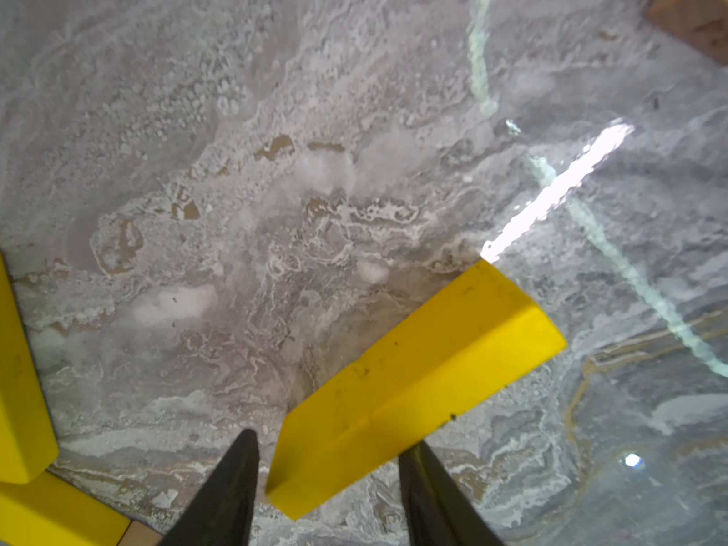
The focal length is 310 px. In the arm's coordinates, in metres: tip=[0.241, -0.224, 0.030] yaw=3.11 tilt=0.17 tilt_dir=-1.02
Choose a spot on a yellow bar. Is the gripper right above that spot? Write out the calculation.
Yellow bar: pixel (415, 378)
Where the gripper would land: (329, 441)
Error right in the picture ≈ 0.023 m
Error up in the picture ≈ 0.030 m
Picture right, in the arm's axes = (cos(yaw), sin(yaw)) = (cos(3.11), sin(3.11)) = (-1.000, 0.032)
Picture up, in the arm's axes = (-sin(yaw), cos(yaw)) = (-0.032, -1.000)
Move = error right × picture right + error up × picture up = 0.023 × (-1.000, 0.032) + 0.030 × (-0.032, -1.000) = (-0.024, -0.029) m
Target = tip + move = (0.241, -0.224) + (-0.024, -0.029) = (0.217, -0.253) m
Distance to move = √((-0.024)² + (-0.029)²) = 0.038 m
Lined up (within 0.02 m)? 0.038 ≥ 0.02, so no
